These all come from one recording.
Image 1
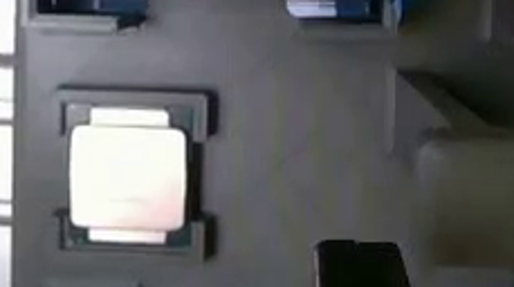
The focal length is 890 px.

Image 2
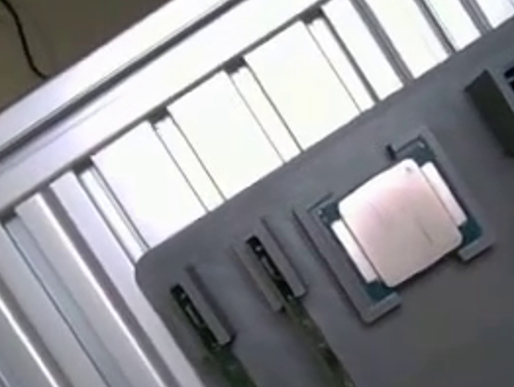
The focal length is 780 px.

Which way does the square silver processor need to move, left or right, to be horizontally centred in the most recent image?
Left.
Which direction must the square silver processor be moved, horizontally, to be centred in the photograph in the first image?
Right.
